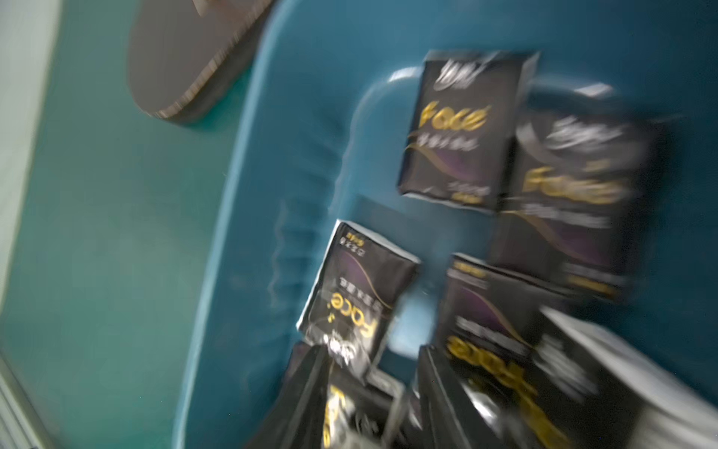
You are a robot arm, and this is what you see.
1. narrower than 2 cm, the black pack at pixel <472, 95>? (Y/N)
N
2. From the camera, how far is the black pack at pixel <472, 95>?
10.9 cm
